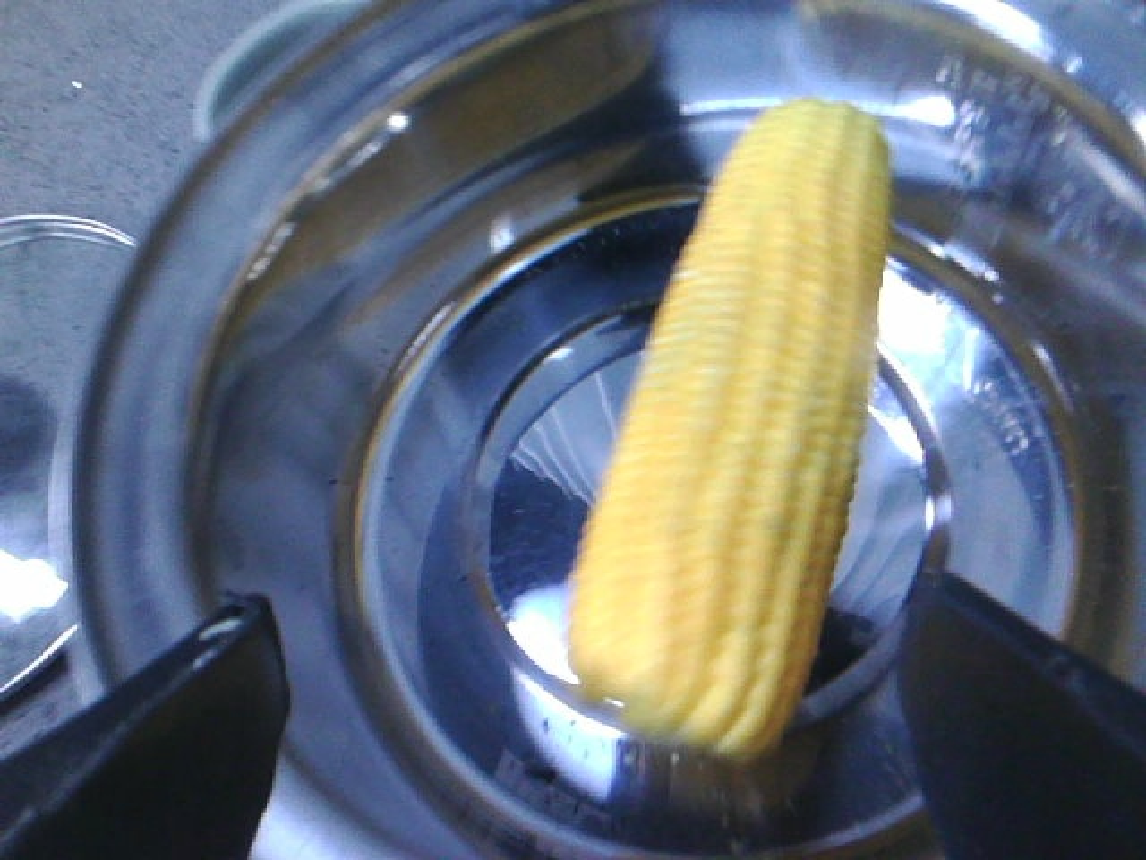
How wide should I open the fingers to get around the corn in centimeters? Just the number. 4
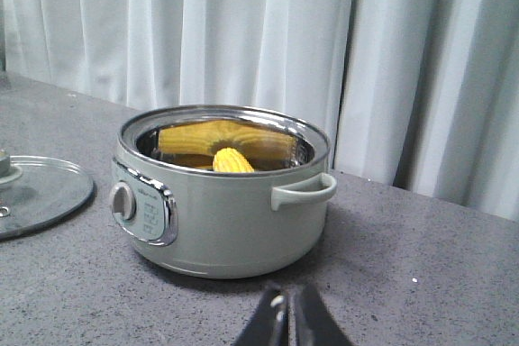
How wide should I open the fingers to get around the pot in centimeters? Just the number. 23
